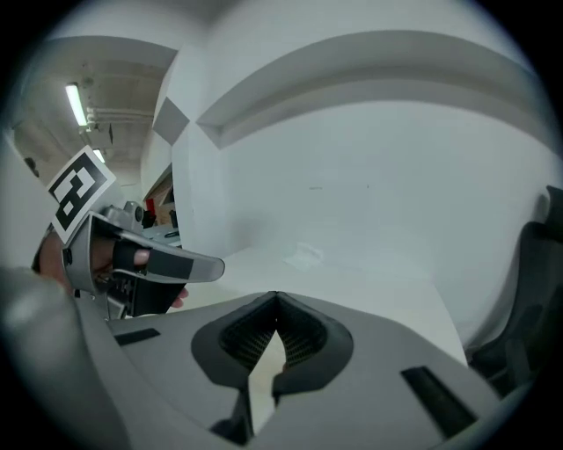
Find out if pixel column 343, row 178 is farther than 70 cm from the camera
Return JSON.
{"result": false}
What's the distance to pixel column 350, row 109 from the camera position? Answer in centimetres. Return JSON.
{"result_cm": 32.0}
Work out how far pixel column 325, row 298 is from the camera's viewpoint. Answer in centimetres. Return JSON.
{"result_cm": 31.4}
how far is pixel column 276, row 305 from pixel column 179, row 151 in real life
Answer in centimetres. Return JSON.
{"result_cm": 98.0}
